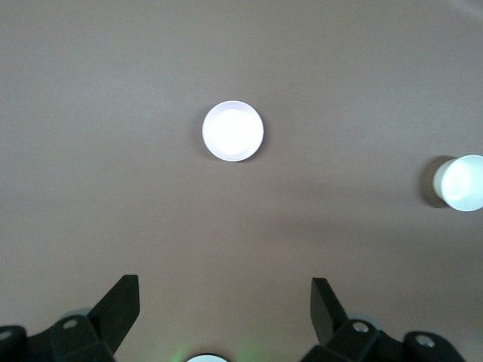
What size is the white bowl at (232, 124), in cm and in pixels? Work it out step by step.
Physical span ≈ 12.4 cm
Edges: (233, 100), (233, 161)
Apparent span = 161 - 100 = 61 px
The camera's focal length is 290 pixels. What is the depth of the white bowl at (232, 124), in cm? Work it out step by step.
Distance = focal length · physical span / apparent span = 290 · 12.4 / 61 = 59.0 cm
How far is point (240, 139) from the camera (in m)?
0.622
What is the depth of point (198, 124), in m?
0.622
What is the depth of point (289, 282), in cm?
67.4
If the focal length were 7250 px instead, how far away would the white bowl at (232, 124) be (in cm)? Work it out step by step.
Distance = focal length · physical span / apparent span = 7250 · 12.4 / 61 = 1473.8 cm
